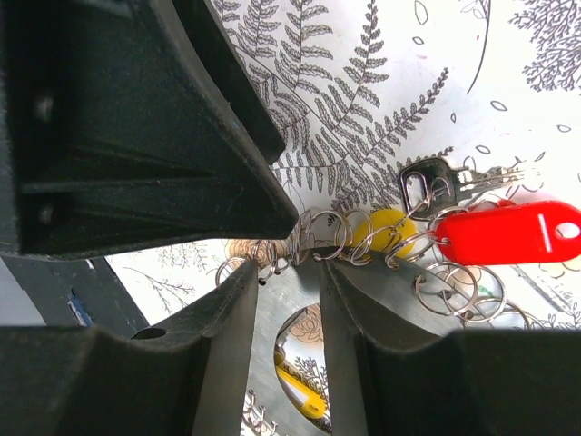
**Question:** Which half of the frame is the better place to drop a tool that must not touch the red-headed key at pixel (509, 235), left or right?
A. right
B. left
**Answer:** B. left

**Question:** Which way should the camera pan to bring the red-headed key at pixel (509, 235) to the centre of the view, right or left?
A. left
B. right
**Answer:** B. right

